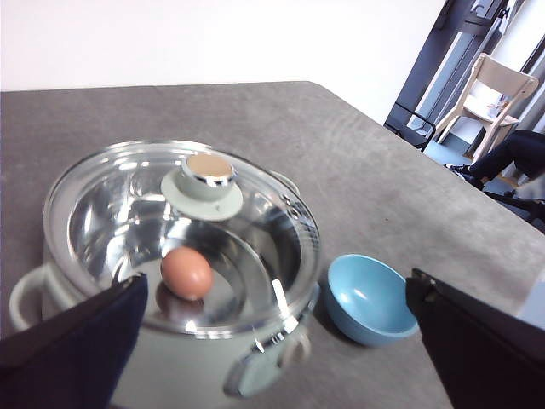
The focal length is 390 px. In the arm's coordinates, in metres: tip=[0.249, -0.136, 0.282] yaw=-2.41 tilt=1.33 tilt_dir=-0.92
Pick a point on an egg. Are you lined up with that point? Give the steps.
Egg: at (186, 271)
Where the gripper would land, going straight down: below the picture
Error right in the picture ≈ -0.038 m
Error up in the picture ≈ 0.170 m
Picture right, in the arm's axes = (cos(yaw), sin(yaw)) = (cos(-2.41), sin(-2.41)) = (-0.744, -0.668)
Picture up, in the arm's axes = (-sin(yaw), cos(yaw)) = (0.668, -0.744)
Move = error right * picture right + error up * picture up = -0.038 * (-0.744, -0.668) + 0.170 * (0.668, -0.744) = (0.142, -0.101) m
New position = tip + move = (0.249, -0.136) + (0.142, -0.101) = (0.391, -0.237) m
Distance to move = sqrt(0.142^2 + (-0.101)^2) = 0.174 m
Lined up (within 0.02 m)? 0.174 >= 0.02, so no
